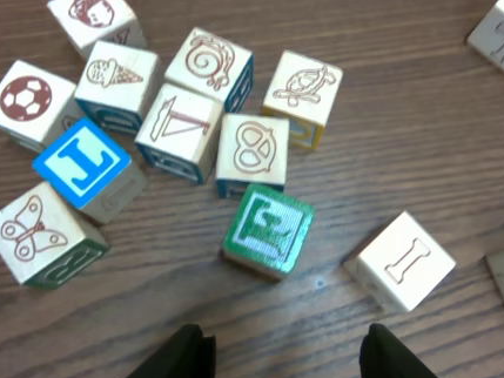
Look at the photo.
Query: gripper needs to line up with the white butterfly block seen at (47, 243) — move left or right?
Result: Left
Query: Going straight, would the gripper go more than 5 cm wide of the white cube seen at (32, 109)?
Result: Yes
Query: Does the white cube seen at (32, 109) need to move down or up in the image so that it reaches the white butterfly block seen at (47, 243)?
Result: Down
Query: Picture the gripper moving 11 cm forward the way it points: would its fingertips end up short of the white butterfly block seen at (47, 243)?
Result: No
